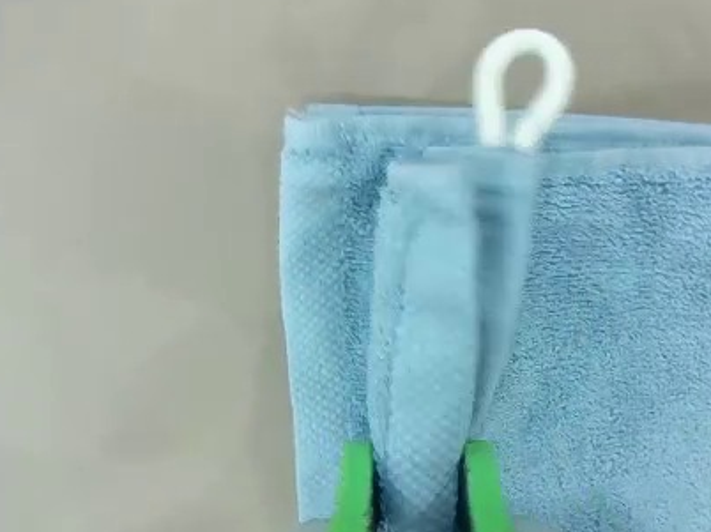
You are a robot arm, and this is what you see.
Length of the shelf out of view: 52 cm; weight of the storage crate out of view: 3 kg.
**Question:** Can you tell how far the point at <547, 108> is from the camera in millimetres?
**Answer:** 156 millimeters.

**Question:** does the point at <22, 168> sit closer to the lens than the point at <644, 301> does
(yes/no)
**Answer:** No.

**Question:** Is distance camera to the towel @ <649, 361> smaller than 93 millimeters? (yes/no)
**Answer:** No.

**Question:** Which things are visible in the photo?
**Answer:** The photo shows a folded light blue towel with a white loop, green gripper fingertips and a plain greyish-beige surface.

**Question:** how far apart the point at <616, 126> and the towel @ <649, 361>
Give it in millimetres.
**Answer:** 65 millimeters.

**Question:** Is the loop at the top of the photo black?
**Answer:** No, the loop is white.

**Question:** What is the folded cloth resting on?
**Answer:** The folded cloth is resting on a plain greyish-beige surface.

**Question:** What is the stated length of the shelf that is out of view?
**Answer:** 52 cm

